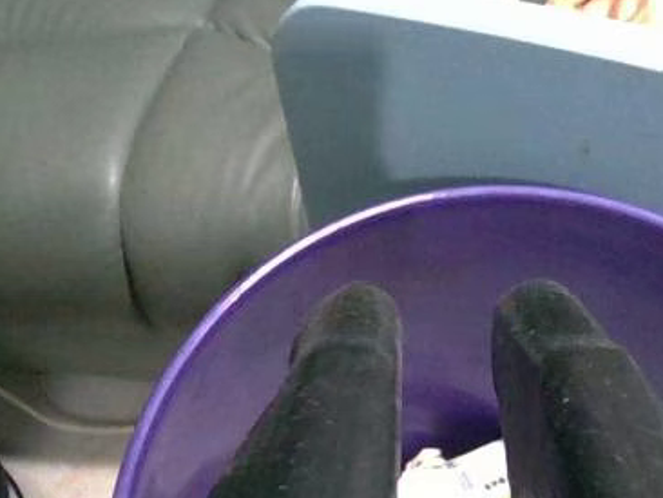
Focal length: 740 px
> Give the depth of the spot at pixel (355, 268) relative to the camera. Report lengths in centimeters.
31.9 centimetres or so.
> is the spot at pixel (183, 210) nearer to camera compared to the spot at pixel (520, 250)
no
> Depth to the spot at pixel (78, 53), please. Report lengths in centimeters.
67.3 centimetres, roughly.
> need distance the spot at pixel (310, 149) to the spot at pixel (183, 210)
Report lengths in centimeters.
My estimate is 19.9 centimetres.
